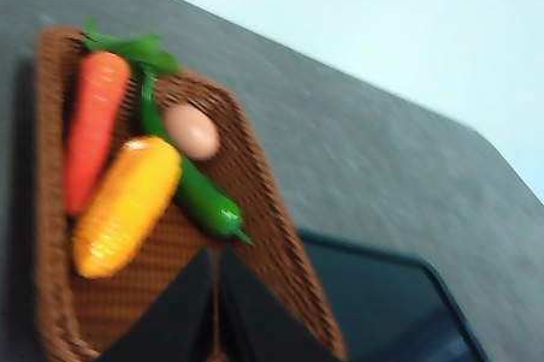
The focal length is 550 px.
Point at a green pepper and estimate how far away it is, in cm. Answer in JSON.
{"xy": [196, 190], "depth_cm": 43.0}
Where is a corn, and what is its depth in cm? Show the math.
Location: (125, 208)
Edge pixels: (95, 191), (154, 228)
Size in pixels = √((154 - 95)² + (228 - 191)²) = 70 px
True size ≈ 4.7 cm
Distance from the camera = focal length · true size / size in pixels = 550 · 4.7 / 70 = 36.9 cm
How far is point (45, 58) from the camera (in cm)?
40.2
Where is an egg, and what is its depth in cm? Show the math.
Location: (191, 131)
Edge pixels: (168, 107), (215, 154)
Size in pixels = √((215 - 168)² + (154 - 107)²) = 66 px
True size ≈ 5.9 cm
Distance from the camera = focal length · true size / size in pixels = 550 · 5.9 / 66 = 49.2 cm
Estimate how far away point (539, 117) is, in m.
1.22
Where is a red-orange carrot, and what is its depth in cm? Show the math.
Location: (93, 129)
Edge pixels: (69, 130), (111, 137)
Size in pixels = √((111 - 69)² + (137 - 130)²) = 43 px
True size ≈ 3.2 cm
Distance from the camera = focal length · true size / size in pixels = 550 · 3.2 / 43 = 40.9 cm
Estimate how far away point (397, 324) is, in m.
0.51
